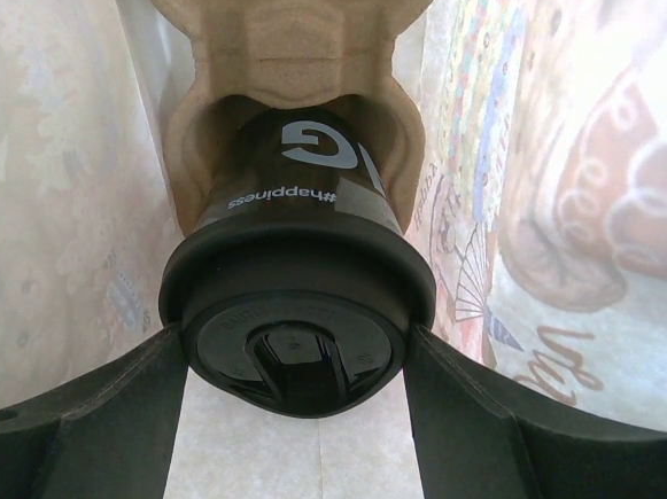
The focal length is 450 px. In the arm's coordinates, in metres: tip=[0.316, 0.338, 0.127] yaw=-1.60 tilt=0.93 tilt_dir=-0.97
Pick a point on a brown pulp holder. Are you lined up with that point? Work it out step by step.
Brown pulp holder: pixel (265, 75)
Where the gripper would land if lowered vertically: (295, 333)
Gap right in the picture ≈ 0.031 m (measured parallel to the ground, though from here the point appears left of the landing spot)
Gap up in the picture ≈ 0.081 m
Picture right, in the arm's axes = (cos(yaw), sin(yaw)) = (cos(-1.60), sin(-1.60)) = (-0.029, -1.000)
Picture up, in the arm's axes = (-sin(yaw), cos(yaw)) = (1.000, -0.029)
Move = gap right × picture right + gap up × picture up = 0.031 × (-0.029, -1.000) + 0.081 × (1.000, -0.029) = (0.080, -0.033) m
New position = tip + move = (0.316, 0.338) + (0.080, -0.033) = (0.396, 0.305) m
Distance to move = √(0.080² + (-0.033)²) = 0.087 m
Lined up (within 0.02 m)? 0.087 ≥ 0.02, so no
